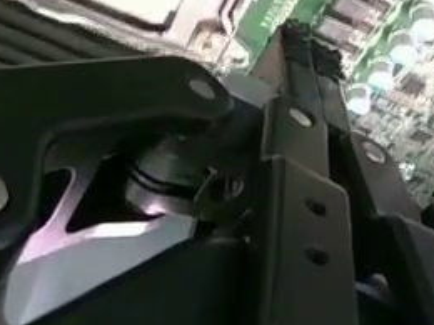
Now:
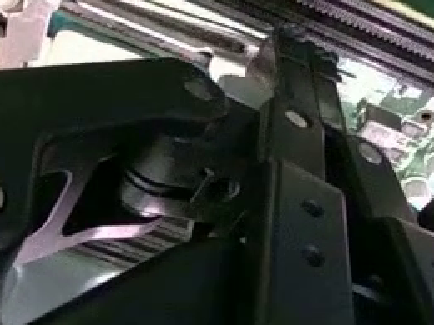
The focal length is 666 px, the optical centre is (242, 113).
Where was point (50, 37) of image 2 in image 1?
out of view
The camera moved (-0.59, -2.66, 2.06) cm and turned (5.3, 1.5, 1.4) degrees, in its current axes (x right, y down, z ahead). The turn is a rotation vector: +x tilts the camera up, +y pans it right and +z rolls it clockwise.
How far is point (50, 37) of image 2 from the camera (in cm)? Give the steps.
Same point in image 1: out of view, so can't triangulate
Depth by eye ≈ 17.0 cm
